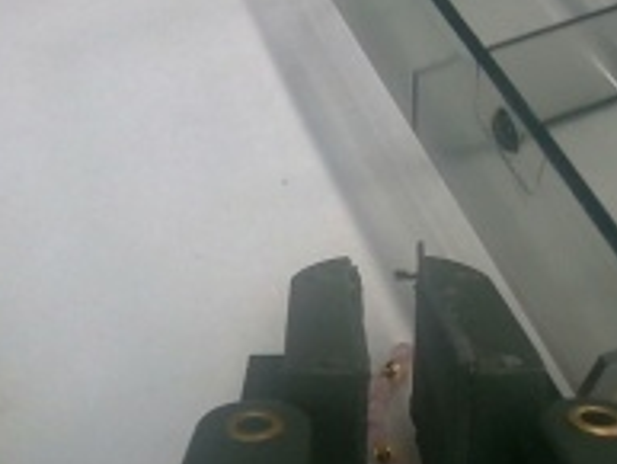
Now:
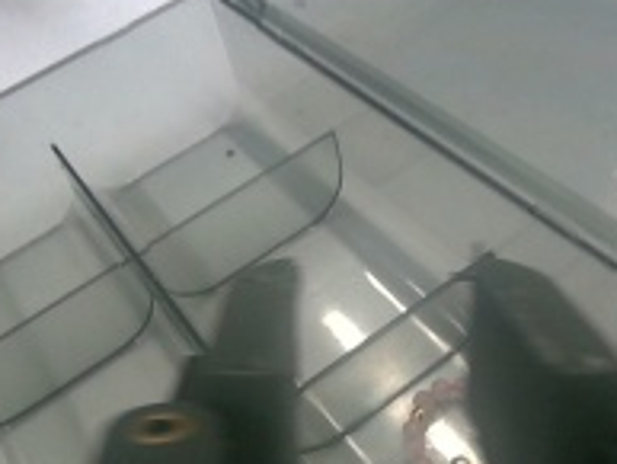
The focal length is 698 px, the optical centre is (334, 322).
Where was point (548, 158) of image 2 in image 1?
out of view
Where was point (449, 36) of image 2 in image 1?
out of view
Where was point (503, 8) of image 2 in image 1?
out of view
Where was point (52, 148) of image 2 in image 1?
out of view
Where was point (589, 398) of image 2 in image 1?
on the gripper
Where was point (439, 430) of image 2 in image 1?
out of view
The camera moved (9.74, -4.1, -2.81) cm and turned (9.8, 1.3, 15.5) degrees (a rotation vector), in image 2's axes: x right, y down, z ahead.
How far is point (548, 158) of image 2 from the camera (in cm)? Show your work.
Match in image 1: out of view, so can't triangulate
Depth by eye: about 19.3 cm
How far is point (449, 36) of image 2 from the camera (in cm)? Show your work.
Match in image 1: out of view, so can't triangulate
Depth by eye: about 23.6 cm
